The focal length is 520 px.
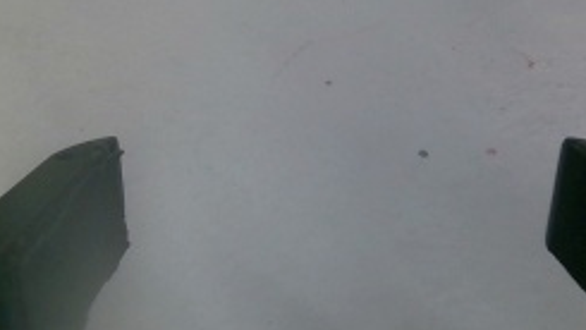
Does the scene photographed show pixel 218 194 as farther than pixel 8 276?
Yes

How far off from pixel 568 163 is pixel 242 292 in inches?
3.45

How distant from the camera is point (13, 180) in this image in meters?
0.170

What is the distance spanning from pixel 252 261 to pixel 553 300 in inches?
3.11

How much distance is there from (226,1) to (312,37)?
0.049m

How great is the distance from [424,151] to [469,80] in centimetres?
4.1

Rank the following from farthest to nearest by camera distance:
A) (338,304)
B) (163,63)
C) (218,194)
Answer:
(163,63)
(218,194)
(338,304)

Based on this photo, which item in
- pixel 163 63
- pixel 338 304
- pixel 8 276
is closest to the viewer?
pixel 8 276

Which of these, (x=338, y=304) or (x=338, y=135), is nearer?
(x=338, y=304)

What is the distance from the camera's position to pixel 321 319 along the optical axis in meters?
0.135

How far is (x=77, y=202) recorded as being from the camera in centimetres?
7.8

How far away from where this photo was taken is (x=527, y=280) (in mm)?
139

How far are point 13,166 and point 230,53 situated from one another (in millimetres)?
89

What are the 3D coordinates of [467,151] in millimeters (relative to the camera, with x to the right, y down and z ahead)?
(57, -4, 169)

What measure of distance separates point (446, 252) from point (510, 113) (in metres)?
0.063

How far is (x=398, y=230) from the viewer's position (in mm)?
151

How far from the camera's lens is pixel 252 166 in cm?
16.9

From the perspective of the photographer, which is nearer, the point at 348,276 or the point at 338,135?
the point at 348,276

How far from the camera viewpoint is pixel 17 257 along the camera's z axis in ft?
0.209

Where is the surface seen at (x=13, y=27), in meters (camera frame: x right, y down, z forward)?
(-0.126, -0.062, 0.228)

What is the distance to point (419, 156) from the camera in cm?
16.8

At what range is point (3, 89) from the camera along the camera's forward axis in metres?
0.200

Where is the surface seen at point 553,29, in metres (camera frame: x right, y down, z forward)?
(0.106, -0.055, 0.208)
